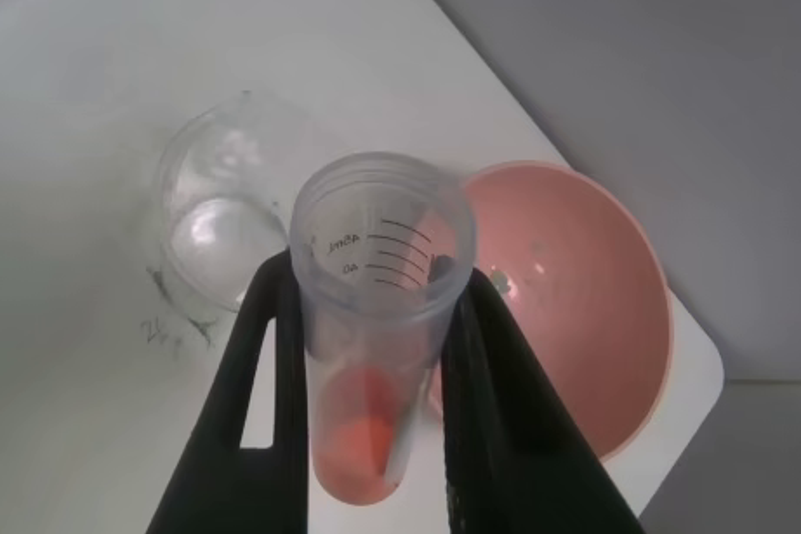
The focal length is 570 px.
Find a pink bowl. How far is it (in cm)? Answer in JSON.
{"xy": [567, 260], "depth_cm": 32.3}
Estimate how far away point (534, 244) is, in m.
0.33
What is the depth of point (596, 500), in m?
0.07
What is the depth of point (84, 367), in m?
0.27
